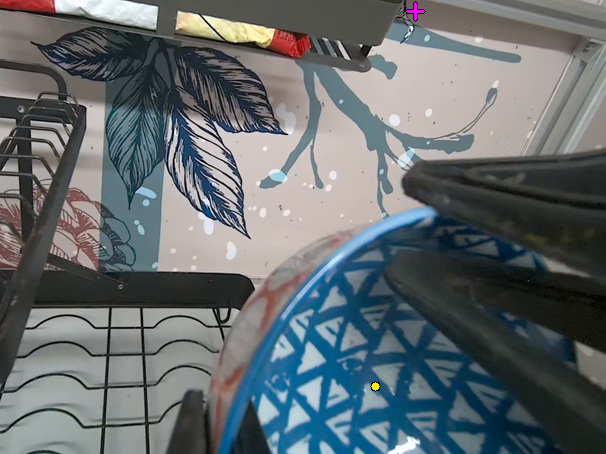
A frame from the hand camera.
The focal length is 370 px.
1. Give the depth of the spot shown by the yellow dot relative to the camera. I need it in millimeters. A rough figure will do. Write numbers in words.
One hundred forty-three millimetres
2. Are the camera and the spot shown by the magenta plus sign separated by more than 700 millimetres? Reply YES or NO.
NO
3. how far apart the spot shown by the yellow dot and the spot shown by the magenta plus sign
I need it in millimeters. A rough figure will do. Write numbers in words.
Five hundred millimetres
